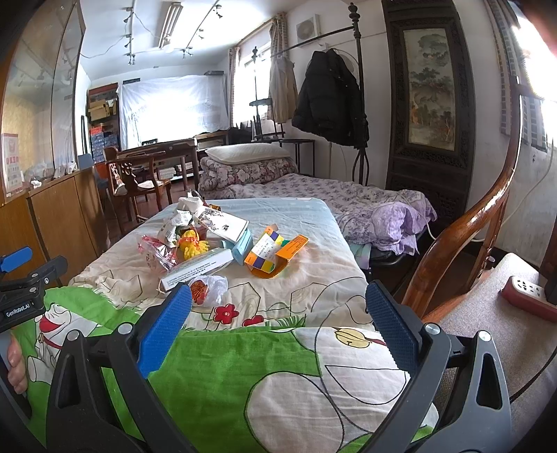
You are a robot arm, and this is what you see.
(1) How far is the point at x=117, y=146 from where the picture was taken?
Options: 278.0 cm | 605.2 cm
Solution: 278.0 cm
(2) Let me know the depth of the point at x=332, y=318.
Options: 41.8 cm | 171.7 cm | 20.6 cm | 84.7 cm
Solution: 20.6 cm
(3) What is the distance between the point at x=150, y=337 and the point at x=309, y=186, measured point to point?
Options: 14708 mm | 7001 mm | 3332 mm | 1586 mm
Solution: 1586 mm
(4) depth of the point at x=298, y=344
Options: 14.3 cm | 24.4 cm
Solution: 14.3 cm
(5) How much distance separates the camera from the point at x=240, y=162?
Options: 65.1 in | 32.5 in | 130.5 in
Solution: 65.1 in
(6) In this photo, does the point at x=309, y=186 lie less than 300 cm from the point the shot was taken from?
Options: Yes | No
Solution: Yes
